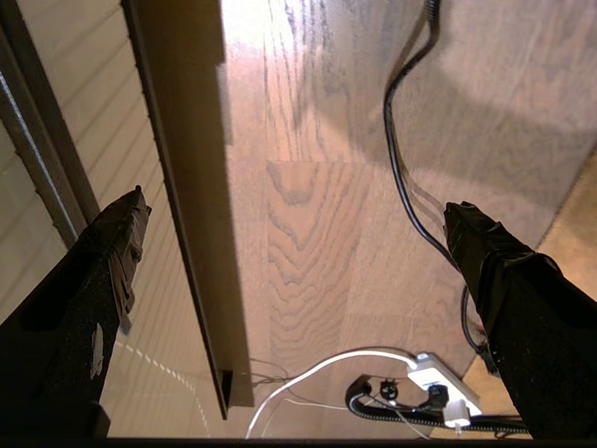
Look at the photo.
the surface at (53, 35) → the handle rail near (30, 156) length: 7.6 centimeters.
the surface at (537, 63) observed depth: 40.8 centimeters.
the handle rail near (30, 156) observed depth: 16.2 centimeters.
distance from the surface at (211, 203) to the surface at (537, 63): 37.9 centimeters.
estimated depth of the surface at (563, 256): 57.7 centimeters.
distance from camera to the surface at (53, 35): 19.6 centimeters.
